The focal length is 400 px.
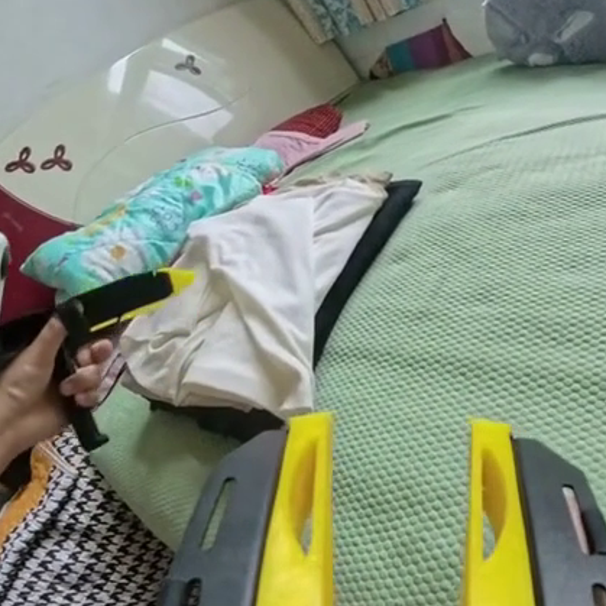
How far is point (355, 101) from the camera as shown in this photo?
4.552 feet

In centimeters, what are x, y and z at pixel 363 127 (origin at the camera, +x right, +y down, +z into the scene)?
(13.6, -46.4, 104.1)

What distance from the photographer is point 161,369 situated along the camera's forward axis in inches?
17.37

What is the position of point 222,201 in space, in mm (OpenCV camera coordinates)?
(-155, -193, 778)

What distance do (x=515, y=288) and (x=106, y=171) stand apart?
1077mm

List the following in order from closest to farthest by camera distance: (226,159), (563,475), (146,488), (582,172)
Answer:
(563,475)
(582,172)
(146,488)
(226,159)

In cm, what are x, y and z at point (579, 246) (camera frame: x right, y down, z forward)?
(22.4, -6.2, 29.1)

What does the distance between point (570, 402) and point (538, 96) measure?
2.372 ft

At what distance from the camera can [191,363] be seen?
1.329 feet

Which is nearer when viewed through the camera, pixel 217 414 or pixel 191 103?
pixel 217 414

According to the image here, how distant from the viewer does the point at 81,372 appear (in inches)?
13.11

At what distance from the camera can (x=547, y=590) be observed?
0.047 meters

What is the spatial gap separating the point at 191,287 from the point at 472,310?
12.71 inches

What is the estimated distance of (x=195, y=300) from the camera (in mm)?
469

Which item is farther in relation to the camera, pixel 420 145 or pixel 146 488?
pixel 420 145

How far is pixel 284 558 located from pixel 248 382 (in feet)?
0.946

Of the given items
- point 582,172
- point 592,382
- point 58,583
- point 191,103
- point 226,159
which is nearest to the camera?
point 592,382

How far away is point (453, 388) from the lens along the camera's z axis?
0.266m

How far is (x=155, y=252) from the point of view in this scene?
0.717m

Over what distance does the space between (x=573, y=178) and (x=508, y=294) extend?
0.192 m

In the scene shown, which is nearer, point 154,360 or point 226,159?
point 154,360

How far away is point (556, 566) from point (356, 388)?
27.6 centimetres

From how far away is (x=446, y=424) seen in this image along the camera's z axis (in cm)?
24.5
